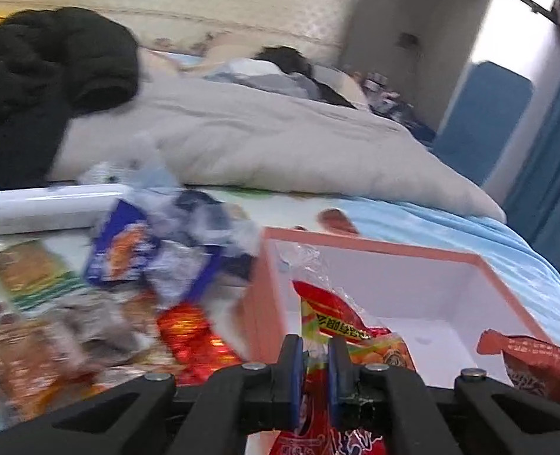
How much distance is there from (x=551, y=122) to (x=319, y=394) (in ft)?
8.118

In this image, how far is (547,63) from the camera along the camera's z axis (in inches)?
72.89

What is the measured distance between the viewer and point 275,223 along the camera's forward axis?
719mm

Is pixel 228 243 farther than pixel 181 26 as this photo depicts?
No

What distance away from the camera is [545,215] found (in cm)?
209.0

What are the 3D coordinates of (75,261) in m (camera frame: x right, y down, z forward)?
(-0.259, 0.041, 0.512)

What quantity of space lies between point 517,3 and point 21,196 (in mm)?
2048

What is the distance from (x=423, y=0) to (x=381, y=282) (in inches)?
76.11

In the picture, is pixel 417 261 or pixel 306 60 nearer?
pixel 417 261

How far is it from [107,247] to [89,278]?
0.144 feet

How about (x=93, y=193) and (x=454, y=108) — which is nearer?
(x=93, y=193)

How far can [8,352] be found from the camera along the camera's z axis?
0.329m

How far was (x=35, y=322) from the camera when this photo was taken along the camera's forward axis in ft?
1.281

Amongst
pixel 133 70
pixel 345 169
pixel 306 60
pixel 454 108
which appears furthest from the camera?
pixel 454 108

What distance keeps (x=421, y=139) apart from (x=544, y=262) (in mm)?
1154

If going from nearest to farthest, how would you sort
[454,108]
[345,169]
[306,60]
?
[345,169]
[306,60]
[454,108]

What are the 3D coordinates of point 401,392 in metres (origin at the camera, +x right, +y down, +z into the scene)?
(0.026, 0.036, 0.088)

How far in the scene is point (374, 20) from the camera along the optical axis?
6.404 ft

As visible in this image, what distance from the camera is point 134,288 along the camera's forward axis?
491 millimetres

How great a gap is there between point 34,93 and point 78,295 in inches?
17.39

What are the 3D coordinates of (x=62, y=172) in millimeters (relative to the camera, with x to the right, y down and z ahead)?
(-347, -88, 634)

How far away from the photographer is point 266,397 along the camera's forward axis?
0.095 m

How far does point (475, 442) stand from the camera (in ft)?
0.244
